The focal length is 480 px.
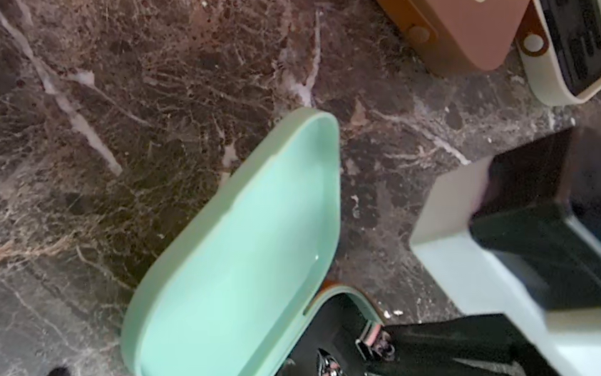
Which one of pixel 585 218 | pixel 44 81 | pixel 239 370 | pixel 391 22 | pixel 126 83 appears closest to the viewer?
pixel 585 218

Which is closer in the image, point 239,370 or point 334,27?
point 239,370

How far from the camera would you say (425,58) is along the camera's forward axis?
32.6cm

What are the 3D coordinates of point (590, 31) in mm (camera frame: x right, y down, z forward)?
(221, -121, 443)

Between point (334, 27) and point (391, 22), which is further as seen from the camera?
point (391, 22)

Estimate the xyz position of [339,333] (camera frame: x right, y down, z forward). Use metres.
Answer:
(0.015, 0.066, 0.264)

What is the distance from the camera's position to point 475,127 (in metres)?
0.363

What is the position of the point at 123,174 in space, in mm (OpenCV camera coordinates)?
(-77, -5, 199)

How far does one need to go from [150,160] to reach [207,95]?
4.3cm

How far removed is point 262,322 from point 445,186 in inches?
4.02

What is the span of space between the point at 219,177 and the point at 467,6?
0.187m

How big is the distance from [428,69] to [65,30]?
0.761 feet

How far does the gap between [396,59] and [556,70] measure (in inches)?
5.47

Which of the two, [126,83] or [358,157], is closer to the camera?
[126,83]

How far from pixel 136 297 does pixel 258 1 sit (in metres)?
0.169

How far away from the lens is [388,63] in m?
0.310

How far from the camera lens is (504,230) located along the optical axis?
5.34 inches

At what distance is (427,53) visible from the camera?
321 millimetres

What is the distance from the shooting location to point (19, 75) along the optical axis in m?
0.169

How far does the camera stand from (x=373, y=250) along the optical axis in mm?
300

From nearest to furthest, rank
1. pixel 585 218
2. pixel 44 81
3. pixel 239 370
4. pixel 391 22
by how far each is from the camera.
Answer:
pixel 585 218 → pixel 44 81 → pixel 239 370 → pixel 391 22

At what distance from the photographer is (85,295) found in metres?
0.189

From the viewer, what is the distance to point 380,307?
11.89 inches
